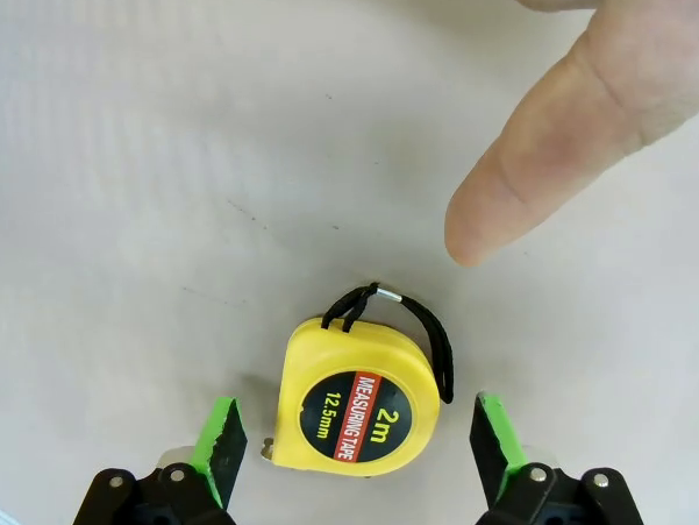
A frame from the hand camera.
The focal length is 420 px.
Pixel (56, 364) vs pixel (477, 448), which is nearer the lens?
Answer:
Pixel (477, 448) is closest.
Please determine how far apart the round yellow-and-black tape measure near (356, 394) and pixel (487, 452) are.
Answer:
Roughly 4.7 centimeters in a straight line.
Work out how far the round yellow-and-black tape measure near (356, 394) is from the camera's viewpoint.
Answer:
13.7 centimeters or so.
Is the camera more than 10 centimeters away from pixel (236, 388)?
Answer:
Yep.
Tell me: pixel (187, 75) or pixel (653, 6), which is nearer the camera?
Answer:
Going with pixel (653, 6).
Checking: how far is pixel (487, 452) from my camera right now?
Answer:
The depth is 11.5 centimeters.
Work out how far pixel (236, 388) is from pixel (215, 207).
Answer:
7.2 centimeters or so.
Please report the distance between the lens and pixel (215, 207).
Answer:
Maybe 14.5 centimeters.
